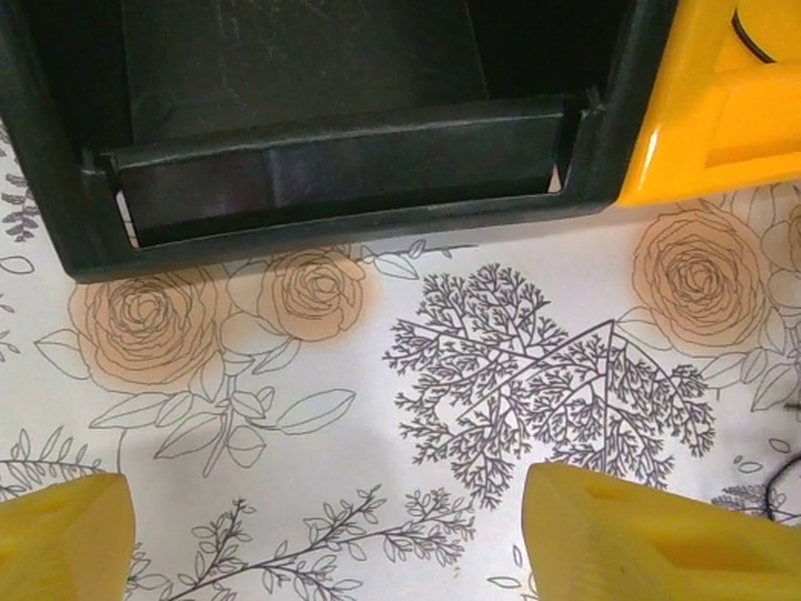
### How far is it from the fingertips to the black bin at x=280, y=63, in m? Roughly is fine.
0.12

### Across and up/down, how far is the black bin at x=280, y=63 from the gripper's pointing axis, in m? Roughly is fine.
left by 0.01, up by 0.05

